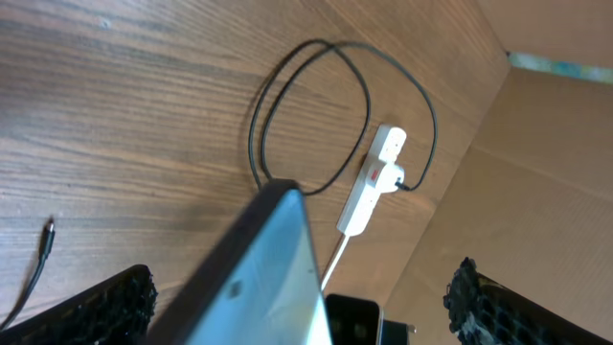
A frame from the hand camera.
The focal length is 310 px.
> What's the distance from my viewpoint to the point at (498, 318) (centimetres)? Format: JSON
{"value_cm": 7.5}
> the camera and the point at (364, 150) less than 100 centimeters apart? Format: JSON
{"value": true}
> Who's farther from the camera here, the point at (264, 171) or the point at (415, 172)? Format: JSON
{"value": "point at (415, 172)"}
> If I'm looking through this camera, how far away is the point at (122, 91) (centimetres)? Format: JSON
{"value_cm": 27.0}
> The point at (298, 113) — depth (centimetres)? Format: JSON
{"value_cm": 40.4}
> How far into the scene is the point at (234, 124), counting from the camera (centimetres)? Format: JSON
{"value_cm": 35.3}
